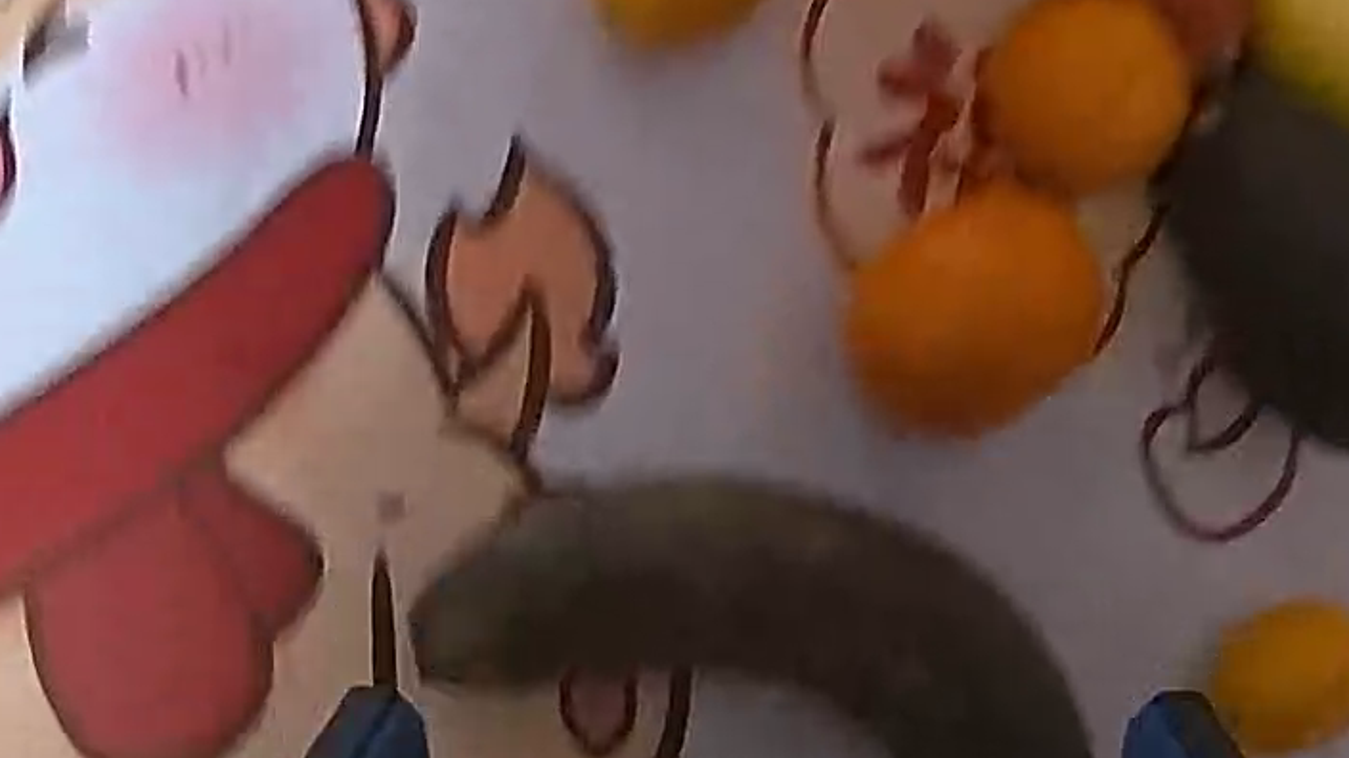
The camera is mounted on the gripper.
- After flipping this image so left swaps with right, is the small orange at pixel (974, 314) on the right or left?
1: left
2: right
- 1
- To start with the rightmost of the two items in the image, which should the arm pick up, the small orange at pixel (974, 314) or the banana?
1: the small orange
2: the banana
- 1
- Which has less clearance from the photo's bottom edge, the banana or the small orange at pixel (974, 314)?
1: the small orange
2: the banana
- 2
